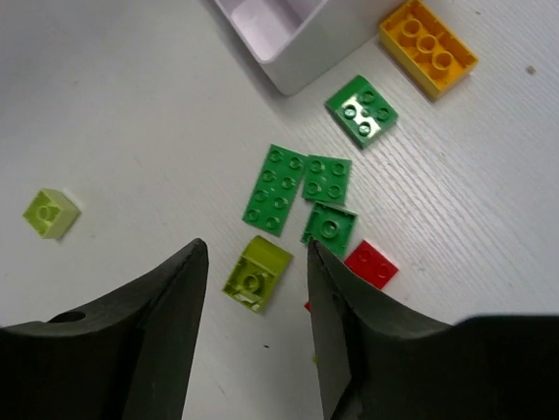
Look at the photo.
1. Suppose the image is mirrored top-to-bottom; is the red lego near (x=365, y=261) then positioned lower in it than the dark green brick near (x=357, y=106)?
no
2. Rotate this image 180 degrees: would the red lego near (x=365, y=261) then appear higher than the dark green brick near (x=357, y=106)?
yes
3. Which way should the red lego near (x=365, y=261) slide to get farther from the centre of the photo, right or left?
right
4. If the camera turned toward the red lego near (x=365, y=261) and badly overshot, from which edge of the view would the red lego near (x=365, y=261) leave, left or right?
left
